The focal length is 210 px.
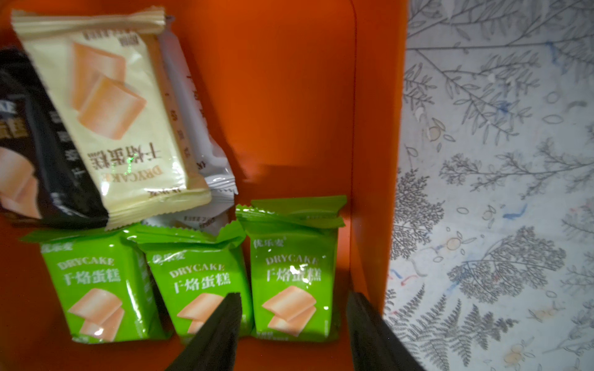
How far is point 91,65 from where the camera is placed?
3.10 inches

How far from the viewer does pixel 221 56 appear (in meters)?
0.104

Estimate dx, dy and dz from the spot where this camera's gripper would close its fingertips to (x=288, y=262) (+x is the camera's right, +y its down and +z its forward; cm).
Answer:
(-0.3, -1.4, 1.2)

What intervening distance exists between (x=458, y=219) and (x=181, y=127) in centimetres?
16.7

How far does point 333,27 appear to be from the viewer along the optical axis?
0.327ft

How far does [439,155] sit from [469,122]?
2.1 centimetres

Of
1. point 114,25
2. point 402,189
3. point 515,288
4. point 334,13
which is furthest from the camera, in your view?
point 515,288

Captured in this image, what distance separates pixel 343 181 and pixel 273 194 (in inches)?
1.65

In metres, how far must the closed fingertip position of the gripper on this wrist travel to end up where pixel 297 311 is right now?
0.024

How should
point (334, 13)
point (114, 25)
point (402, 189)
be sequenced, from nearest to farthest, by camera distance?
point (114, 25) < point (334, 13) < point (402, 189)

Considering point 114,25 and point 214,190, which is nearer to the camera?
point 114,25

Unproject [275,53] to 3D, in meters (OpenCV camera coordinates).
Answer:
(-0.009, -0.061, 0.103)

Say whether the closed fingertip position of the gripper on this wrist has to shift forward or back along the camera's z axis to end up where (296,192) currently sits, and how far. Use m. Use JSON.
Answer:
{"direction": "forward", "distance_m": 0.030}

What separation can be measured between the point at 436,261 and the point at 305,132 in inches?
4.78

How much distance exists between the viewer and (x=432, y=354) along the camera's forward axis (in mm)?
168

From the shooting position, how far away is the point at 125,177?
9.4cm

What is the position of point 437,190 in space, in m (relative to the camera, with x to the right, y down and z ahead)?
(0.087, 0.003, 0.127)

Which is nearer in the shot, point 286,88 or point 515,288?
point 286,88

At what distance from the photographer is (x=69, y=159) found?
94mm

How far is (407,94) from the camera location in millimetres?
111

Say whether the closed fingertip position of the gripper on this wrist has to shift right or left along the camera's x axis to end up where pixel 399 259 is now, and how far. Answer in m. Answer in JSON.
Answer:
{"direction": "right", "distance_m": 0.071}

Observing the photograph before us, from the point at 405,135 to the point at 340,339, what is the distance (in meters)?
0.121

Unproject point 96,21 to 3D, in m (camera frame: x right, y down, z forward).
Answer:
(-0.072, -0.056, 0.076)

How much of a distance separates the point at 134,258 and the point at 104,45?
9.2 cm

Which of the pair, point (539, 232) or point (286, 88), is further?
point (539, 232)

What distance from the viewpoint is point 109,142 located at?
8.9 cm

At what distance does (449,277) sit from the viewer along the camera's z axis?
145 millimetres
